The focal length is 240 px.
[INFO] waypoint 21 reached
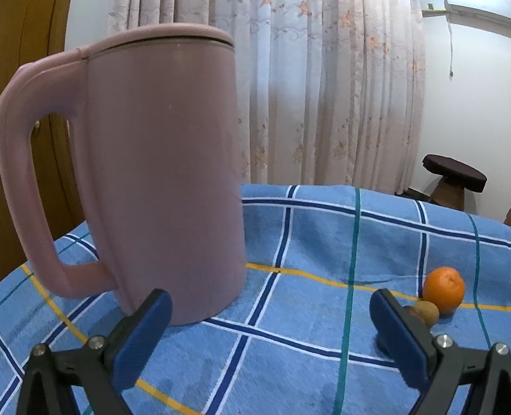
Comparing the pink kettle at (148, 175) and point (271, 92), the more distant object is point (271, 92).
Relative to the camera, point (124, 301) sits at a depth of seven inches.
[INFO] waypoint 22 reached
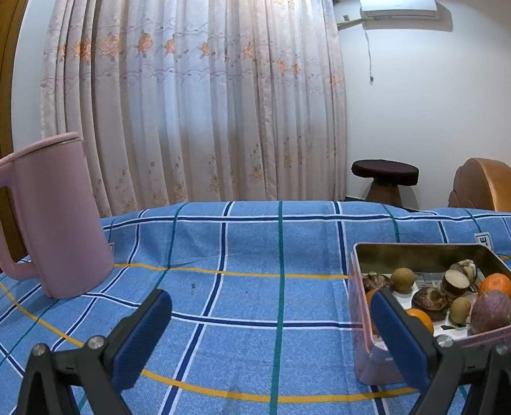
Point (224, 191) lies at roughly fifty-two inches from the camera.
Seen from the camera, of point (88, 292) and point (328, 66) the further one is point (328, 66).
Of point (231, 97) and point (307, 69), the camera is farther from point (307, 69).
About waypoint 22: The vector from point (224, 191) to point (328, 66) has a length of sixty-two inches.
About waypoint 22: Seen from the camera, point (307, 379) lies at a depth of six inches.
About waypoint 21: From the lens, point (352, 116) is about forty-seven inches away.
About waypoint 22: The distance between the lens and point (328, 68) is seventy-four inches.
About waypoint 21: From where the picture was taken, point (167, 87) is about four inches away.
